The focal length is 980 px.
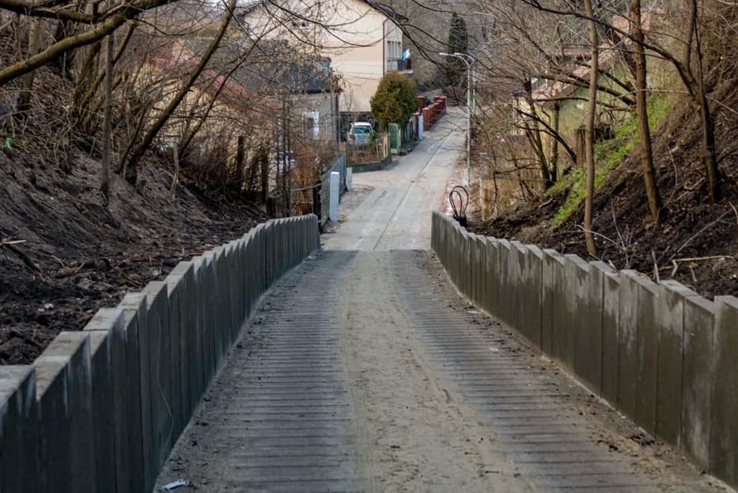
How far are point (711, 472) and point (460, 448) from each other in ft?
5.80

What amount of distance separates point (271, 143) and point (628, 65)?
18307mm

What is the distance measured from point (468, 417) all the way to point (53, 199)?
9101 mm

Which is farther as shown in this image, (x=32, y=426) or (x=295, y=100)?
(x=295, y=100)

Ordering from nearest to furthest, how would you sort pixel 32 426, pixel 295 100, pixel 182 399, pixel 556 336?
pixel 32 426 → pixel 182 399 → pixel 556 336 → pixel 295 100

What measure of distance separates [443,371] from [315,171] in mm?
37007

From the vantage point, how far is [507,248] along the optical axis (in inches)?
512

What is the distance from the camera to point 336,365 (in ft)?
34.7

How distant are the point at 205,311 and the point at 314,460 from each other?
2.41 meters

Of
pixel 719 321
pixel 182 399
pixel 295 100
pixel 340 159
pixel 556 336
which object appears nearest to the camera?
pixel 719 321

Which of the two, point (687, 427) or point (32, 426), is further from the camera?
point (687, 427)

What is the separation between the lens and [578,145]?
73.6 ft

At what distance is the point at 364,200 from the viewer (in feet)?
182

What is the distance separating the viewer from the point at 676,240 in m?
11.7

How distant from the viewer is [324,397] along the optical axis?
8.95 meters

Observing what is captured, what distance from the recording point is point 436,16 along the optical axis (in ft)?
42.1

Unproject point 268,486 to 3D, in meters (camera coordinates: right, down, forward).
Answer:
(-0.65, 1.54, 6.32)

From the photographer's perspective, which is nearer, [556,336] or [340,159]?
[556,336]

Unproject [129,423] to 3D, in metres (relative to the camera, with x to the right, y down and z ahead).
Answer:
(-1.32, 0.97, 5.41)

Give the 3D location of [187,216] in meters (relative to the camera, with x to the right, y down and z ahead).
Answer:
(-4.47, -0.75, 24.12)

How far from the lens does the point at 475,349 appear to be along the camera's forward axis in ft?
38.7

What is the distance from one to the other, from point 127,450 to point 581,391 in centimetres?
504

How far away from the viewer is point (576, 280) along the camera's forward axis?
9481 mm
